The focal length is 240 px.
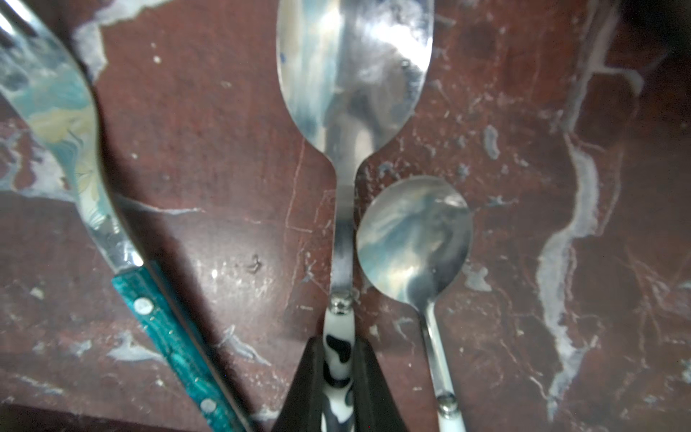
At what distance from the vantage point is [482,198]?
0.272ft

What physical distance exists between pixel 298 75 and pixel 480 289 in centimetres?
9.5

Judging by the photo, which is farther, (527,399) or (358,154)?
(527,399)

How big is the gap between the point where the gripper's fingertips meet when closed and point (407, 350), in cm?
2.8

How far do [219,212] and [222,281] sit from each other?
2.5cm

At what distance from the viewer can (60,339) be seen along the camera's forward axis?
0.322 ft

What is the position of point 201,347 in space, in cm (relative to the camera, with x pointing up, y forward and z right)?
(-5.0, 9.5, -5.5)

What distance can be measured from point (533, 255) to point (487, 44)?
6.9 cm

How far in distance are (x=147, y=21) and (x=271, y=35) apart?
1.38 inches

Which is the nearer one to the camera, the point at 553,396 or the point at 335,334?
the point at 335,334

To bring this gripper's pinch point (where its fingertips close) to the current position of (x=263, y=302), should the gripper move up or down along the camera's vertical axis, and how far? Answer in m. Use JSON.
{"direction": "up", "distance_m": 0.018}

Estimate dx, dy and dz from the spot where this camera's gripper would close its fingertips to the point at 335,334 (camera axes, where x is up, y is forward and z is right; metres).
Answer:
(0.011, -0.011, -0.002)

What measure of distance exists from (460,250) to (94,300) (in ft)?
0.452

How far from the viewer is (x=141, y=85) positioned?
73 mm

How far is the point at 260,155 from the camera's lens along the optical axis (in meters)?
0.079

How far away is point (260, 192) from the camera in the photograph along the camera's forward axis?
0.082m

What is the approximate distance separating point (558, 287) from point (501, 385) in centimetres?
4.7

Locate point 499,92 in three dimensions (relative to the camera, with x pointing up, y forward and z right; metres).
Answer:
(0.034, 0.074, 0.049)

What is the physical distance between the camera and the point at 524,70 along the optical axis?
0.072m

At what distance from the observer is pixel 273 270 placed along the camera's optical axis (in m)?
0.090

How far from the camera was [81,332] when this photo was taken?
97 mm

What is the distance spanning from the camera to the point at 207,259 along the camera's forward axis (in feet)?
0.291

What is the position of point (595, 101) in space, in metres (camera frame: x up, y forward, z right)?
(0.032, 0.075, 0.079)

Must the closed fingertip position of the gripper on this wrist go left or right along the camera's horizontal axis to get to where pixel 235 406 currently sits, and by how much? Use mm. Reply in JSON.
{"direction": "left", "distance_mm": 45}
